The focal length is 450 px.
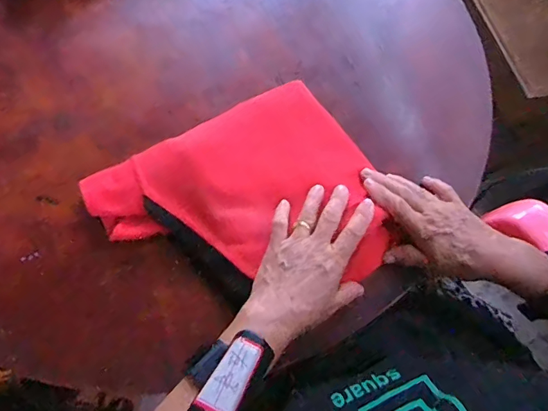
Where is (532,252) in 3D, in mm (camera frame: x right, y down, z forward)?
(242, 44, 422)

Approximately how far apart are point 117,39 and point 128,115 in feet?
0.36

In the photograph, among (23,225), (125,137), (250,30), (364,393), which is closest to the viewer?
(364,393)

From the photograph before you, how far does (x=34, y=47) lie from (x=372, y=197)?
0.46 metres

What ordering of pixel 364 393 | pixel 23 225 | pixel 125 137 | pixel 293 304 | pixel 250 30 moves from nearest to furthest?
pixel 364 393
pixel 293 304
pixel 23 225
pixel 125 137
pixel 250 30

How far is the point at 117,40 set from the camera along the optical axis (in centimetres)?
58.4

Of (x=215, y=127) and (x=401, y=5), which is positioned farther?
(x=401, y=5)

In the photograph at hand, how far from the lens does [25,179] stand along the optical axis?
0.51 m

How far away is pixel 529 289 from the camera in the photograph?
41.2 cm

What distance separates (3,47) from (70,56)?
3.20 inches

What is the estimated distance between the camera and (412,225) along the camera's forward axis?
1.487 feet

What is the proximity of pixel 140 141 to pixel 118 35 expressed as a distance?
0.512ft

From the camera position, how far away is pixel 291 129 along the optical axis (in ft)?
1.65

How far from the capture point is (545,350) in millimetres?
476

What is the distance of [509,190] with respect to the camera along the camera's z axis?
0.85 meters

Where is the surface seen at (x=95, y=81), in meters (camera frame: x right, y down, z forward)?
(-0.225, -0.155, 0.567)

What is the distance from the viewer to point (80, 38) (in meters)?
0.58

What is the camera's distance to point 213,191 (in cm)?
47.8

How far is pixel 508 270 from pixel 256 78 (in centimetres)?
35.9

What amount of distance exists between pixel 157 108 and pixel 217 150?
122 millimetres

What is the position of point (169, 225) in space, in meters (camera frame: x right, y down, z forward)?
(-0.109, 0.021, 0.473)

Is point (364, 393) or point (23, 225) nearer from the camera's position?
point (364, 393)
